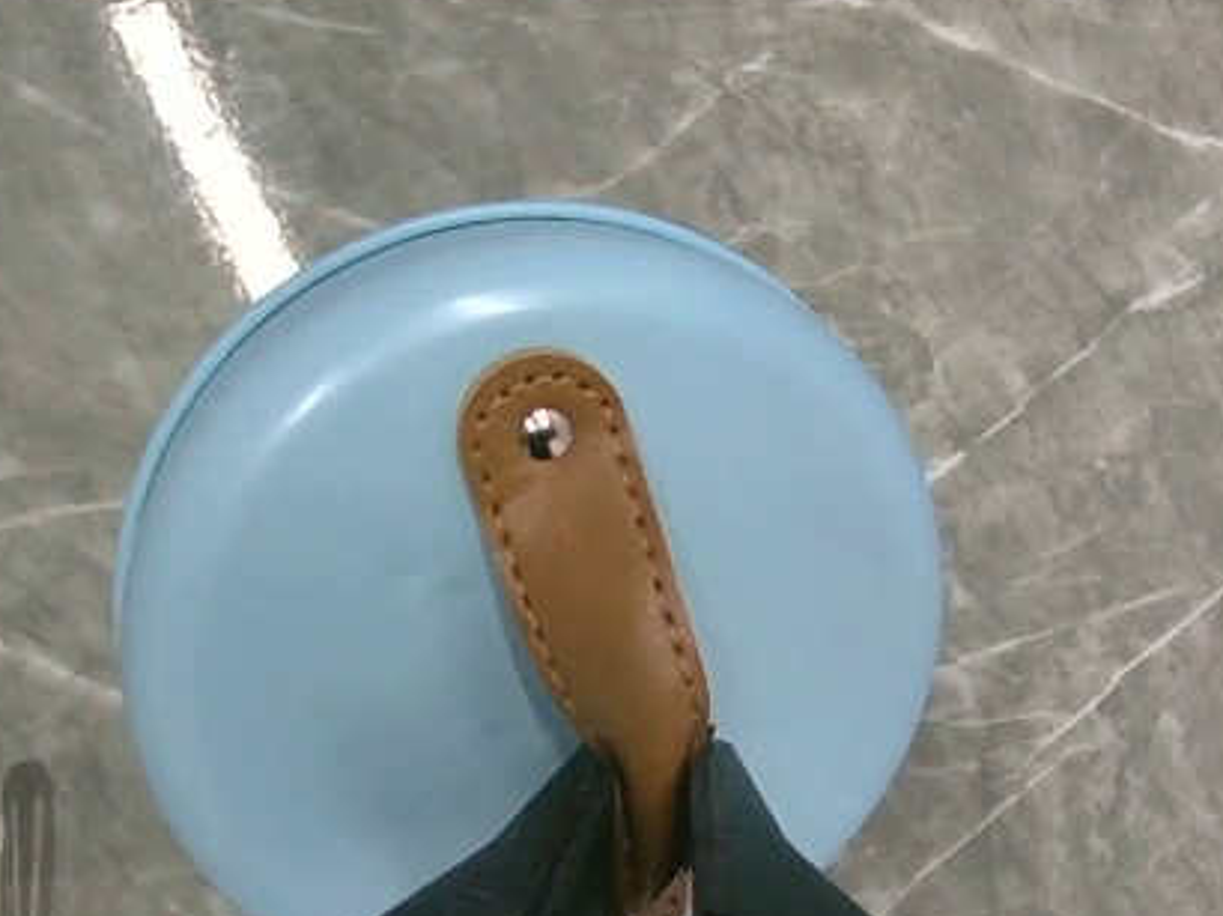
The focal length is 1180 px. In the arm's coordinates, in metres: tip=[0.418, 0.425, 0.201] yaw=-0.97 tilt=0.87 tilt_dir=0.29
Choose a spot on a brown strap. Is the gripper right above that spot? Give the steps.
Brown strap: pixel (547, 458)
Going straight down, the gripper lands at: (651, 762)
Offset right in the picture ≈ -0.016 m
Offset up in the picture ≈ 0.037 m
Picture right, in the arm's axes = (cos(yaw), sin(yaw)) = (cos(-0.97), sin(-0.97)) = (0.565, -0.825)
Picture up, in the arm's axes = (-sin(yaw), cos(yaw)) = (0.825, 0.565)
Move = offset right * picture right + offset up * picture up = -0.016 * (0.565, -0.825) + 0.037 * (0.825, 0.565) = (0.021, 0.034) m
Target = tip + move = (0.418, 0.425) + (0.021, 0.034) = (0.439, 0.459) m
Length of the move = sqrt(0.021^2 + 0.034^2) = 0.040 m
Lined up (within 0.02 m)? 0.040 >= 0.02, so no
